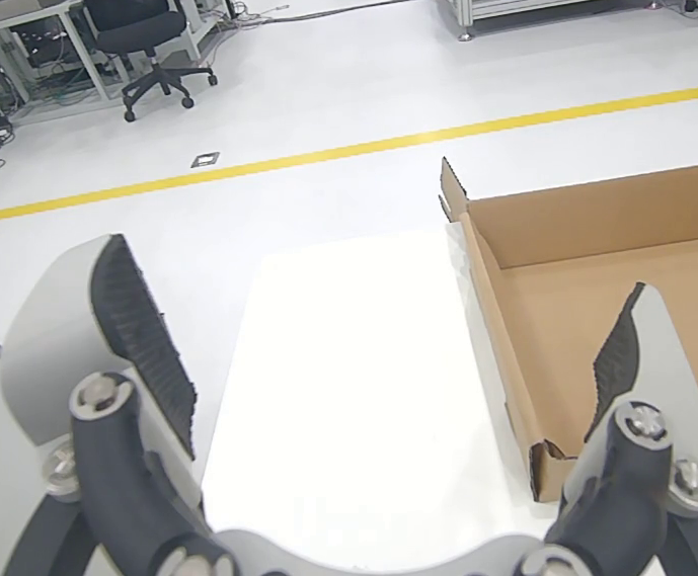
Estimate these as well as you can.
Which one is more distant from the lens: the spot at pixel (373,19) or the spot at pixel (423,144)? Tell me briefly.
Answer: The spot at pixel (373,19).
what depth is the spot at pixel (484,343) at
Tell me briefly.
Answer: Around 0.38m.
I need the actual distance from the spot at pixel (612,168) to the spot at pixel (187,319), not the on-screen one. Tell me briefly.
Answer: I'd say 1.57m.
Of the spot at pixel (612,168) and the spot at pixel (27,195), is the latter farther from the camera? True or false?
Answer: True.
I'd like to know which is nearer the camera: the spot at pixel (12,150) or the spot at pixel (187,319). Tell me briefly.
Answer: That's the spot at pixel (187,319).
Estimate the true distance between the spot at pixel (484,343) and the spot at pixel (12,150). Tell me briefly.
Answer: ~3.51m
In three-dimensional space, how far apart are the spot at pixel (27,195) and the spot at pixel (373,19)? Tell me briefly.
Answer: They're about 2.55m apart.
